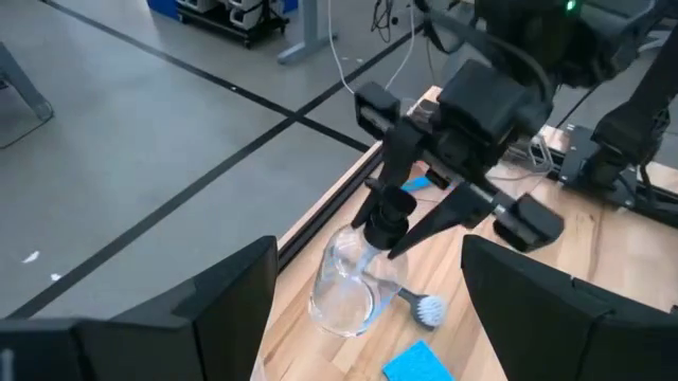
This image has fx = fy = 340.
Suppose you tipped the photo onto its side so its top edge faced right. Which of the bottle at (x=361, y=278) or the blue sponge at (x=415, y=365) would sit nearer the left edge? the blue sponge
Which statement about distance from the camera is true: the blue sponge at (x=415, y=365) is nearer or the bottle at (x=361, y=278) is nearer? the bottle is nearer
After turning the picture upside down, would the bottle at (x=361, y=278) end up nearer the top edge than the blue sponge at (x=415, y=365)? no
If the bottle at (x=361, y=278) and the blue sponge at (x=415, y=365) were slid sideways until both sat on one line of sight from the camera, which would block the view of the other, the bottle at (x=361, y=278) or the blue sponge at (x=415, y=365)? the bottle
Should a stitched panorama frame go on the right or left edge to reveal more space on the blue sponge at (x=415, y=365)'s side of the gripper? right
